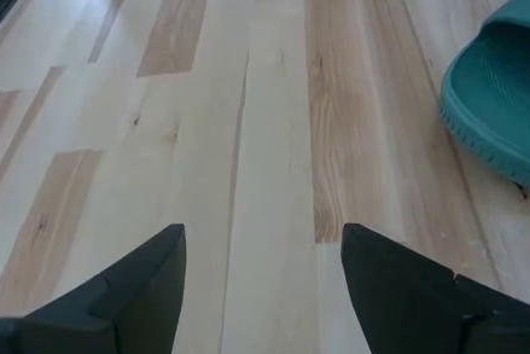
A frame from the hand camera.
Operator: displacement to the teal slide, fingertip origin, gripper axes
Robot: 151 mm to the right; 29 mm up; 117 mm forward
